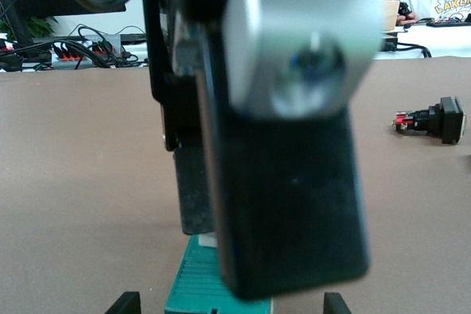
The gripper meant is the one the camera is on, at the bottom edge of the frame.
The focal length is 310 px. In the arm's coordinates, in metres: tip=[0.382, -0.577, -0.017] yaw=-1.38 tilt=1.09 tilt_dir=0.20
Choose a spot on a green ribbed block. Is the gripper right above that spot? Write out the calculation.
Green ribbed block: at (208, 278)
Spot straight below the gripper: (231, 310)
Offset right in the image ≈ -0.007 m
Offset up in the image ≈ -0.010 m, ignoring height (the point only appears above the landing spot because of the viewpoint)
Image right, in the arm's axes = (cos(yaw), sin(yaw)) = (cos(-1.38), sin(-1.38)) = (0.190, -0.982)
Image up, in the arm's axes = (-sin(yaw), cos(yaw)) = (0.982, 0.190)
Move = offset right · image right + offset up · image up = -0.007 · (0.190, -0.982) + (-0.010) · (0.982, 0.190) = (-0.011, 0.005) m
New position = tip + move = (0.382, -0.577) + (-0.011, 0.005) = (0.371, -0.572) m
Distance to move = √((-0.011)² + 0.005²) = 0.012 m
Lined up (within 0.02 m)? 0.012 < 0.02, so yes
